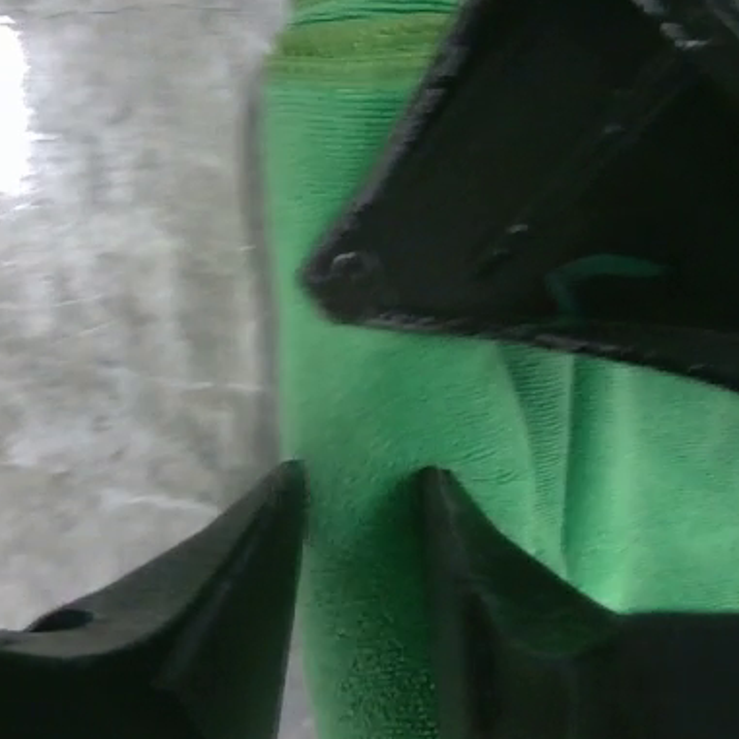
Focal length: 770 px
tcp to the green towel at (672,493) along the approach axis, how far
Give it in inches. 0.9
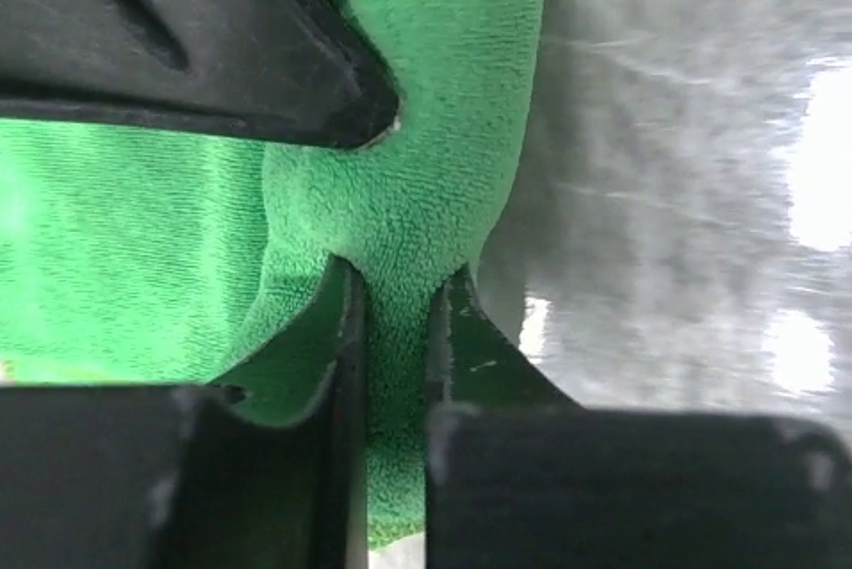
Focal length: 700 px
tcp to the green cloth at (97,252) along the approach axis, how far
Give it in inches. 0.8
